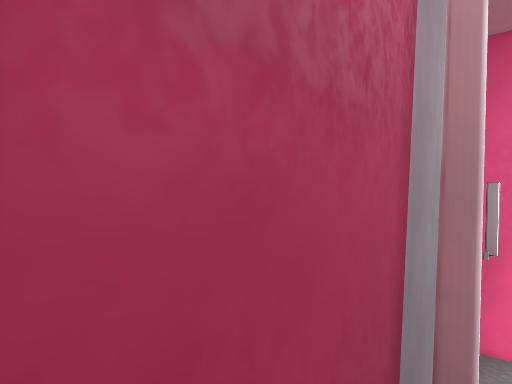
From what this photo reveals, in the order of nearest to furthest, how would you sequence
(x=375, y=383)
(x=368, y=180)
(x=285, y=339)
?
1. (x=285, y=339)
2. (x=368, y=180)
3. (x=375, y=383)

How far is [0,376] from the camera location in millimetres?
104

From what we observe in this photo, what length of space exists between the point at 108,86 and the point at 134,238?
0.069m

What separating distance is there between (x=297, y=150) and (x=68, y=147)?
0.602 feet

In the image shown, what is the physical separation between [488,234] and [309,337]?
1428 mm

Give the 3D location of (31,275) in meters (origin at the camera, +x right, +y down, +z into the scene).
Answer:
(-0.082, 0.030, 0.110)

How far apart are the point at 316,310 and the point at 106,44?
0.917 feet

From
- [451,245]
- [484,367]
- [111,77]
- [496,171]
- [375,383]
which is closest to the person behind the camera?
[111,77]

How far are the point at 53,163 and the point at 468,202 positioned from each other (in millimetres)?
659

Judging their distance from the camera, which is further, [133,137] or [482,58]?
[482,58]

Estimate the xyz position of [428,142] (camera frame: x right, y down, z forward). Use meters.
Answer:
(0.653, -0.187, 1.147)

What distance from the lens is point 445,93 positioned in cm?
61.6

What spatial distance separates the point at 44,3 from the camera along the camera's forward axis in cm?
11.2

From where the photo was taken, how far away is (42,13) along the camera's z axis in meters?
0.111

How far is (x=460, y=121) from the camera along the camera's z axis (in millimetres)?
593

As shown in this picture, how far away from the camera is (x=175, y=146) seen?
160mm

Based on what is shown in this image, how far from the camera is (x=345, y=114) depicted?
1.159 ft

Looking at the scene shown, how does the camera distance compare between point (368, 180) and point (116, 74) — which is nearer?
point (116, 74)

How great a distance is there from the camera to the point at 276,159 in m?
0.238

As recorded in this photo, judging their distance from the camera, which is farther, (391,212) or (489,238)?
(489,238)

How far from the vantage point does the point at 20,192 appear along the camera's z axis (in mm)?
107

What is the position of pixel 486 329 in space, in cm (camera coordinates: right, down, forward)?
(205.9, 122.8, 270.4)

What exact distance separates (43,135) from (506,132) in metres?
3.625
